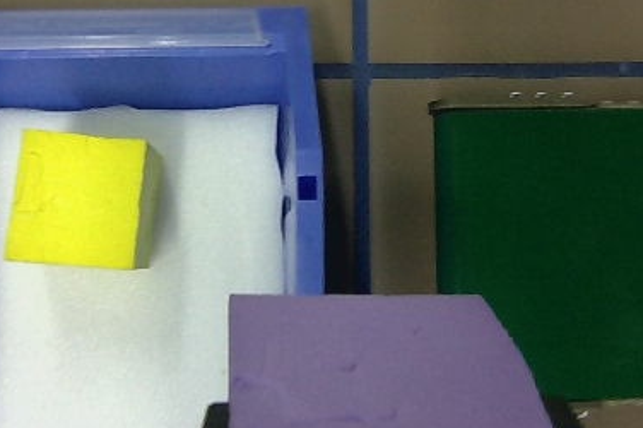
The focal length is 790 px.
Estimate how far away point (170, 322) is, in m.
0.415
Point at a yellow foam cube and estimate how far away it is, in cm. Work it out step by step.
Position in the image: (84, 189)
Endpoints: (78, 264), (89, 138)
Size in the image = sqrt((89 - 78)**2 + (264 - 138)**2) = 126 px
Real size ~ 5.8 cm
Distance = focal length * real size / size in the image = 790 * 5.8 / 126 = 36.4 cm
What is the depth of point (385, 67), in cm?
47.4
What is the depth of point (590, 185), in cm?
40.2
